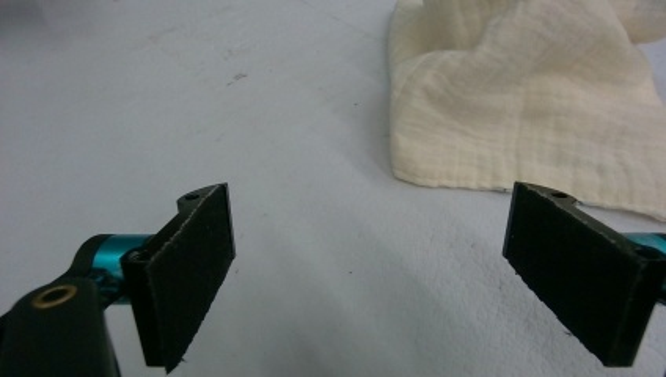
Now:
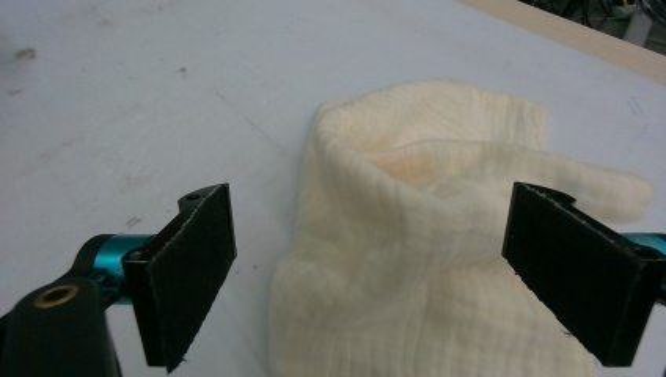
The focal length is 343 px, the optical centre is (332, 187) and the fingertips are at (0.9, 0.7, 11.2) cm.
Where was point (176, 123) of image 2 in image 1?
[266, 18]
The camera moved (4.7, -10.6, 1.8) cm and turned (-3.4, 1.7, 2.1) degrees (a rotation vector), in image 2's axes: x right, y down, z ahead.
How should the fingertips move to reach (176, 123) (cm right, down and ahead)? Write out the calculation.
Match in image 1: (266, 18)
Lens distortion: small
Corrected for the turn = (266, 18) rotated by (3.4, -1.7, -2.1) degrees = (246, -6)
Parallax in y = -6 - 123 = -129 px
Pixels from centre = -6 - 187 = -193 px
Depth = (focal length × move down - pixels from centre × move ahead) / parallax = (343 × (-10.6) - (-193) × 1.8) / (-129) = (-3635.8 - (-347.4)) / (-129) = -3288.4 / (-129) = 25.5 cm
Right of the camera = (x - centre x) × depth / focal length = (176 - 332) × 25.5 / 343 = -11.6 cm
Down from the camera = (y - centre y) × depth / focal length = (123 - 187) × 25.5 / 343 = -4.8 cm
From the fingertips = (right, down, depth) - fingertips = (-11.6, -4.8, 25.5) - (0.9, 0.7, 11.2) = (-12.5, -5.5, 14.3) cm
If I closed now, would that point be between the fingertips? no
